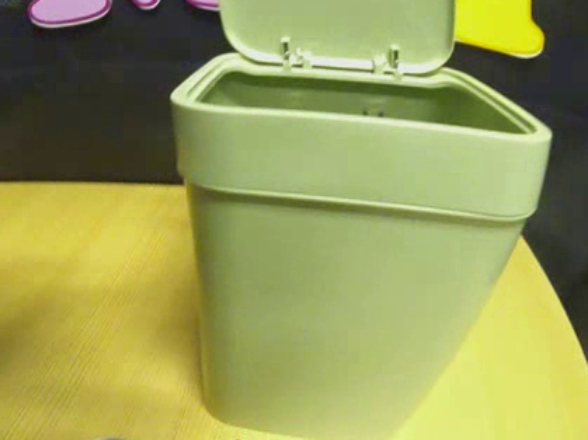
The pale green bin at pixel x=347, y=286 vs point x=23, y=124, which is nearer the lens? The pale green bin at pixel x=347, y=286 is the nearer one.
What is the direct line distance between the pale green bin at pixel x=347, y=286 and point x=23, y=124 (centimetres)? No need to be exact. Straight line: 60 cm.
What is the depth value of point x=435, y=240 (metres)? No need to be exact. Estimated at 0.21 m.
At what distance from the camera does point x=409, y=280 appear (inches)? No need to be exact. Around 9 in.
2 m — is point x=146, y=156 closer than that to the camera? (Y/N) Y
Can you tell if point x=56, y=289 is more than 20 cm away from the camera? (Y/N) Y
